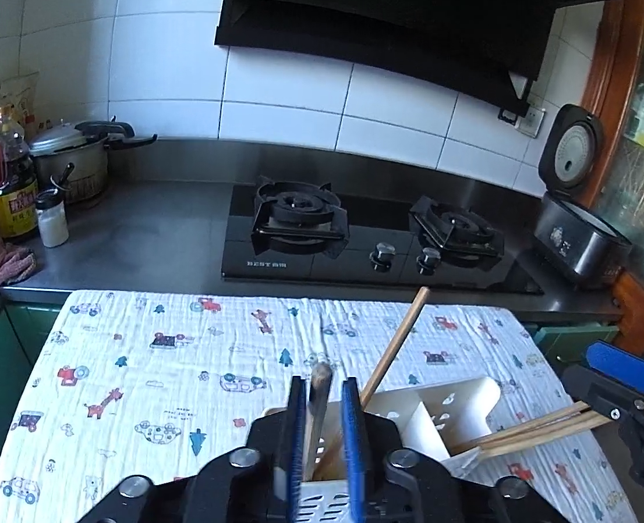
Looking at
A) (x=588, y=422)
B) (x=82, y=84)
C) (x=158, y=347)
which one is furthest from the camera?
(x=82, y=84)

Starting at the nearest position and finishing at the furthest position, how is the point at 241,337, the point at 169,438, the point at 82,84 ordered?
the point at 169,438, the point at 241,337, the point at 82,84

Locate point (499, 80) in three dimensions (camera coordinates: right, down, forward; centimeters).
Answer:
(52.1, -55.5, 88.3)

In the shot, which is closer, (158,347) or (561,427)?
(561,427)

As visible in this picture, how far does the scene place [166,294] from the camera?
0.514 m

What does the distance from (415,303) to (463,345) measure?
0.357 meters

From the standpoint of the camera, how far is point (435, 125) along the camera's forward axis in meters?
1.002

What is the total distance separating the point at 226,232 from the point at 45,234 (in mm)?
394

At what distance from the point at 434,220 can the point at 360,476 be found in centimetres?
88.7

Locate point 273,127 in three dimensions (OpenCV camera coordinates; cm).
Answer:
(-13.3, -37.3, 94.3)

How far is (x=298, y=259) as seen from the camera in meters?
0.692

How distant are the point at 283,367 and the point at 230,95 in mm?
754

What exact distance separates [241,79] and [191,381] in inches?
30.78

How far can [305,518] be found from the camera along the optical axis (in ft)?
0.737

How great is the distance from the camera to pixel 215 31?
76.8cm

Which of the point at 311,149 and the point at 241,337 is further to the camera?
the point at 311,149

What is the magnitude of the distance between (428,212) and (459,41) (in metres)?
0.493

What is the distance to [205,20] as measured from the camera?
743mm

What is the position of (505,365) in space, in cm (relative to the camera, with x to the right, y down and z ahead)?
(29.7, 16.1, 50.8)

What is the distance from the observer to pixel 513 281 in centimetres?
80.2

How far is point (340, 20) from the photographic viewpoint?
0.757 metres

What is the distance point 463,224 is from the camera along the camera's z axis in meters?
0.896

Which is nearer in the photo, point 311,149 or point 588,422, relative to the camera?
point 588,422
